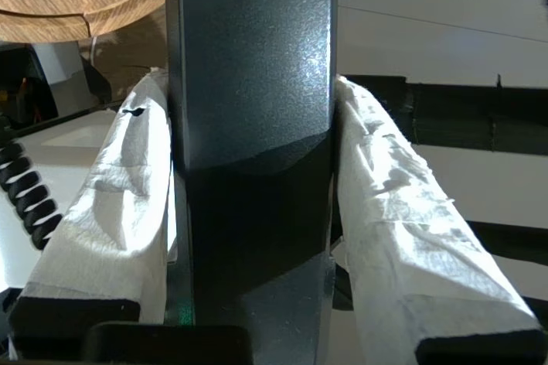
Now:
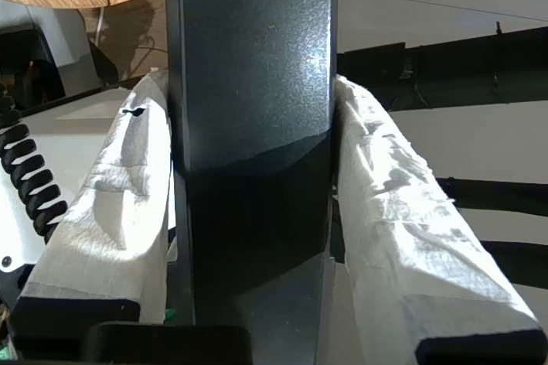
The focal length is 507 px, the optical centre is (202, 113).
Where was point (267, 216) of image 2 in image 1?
moved
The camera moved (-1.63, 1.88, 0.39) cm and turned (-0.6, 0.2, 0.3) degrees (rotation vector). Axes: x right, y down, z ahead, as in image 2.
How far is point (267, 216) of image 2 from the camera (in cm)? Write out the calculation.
Match in image 1: it moved, so can't triangulate
Estimated depth ≈ 12.4 cm
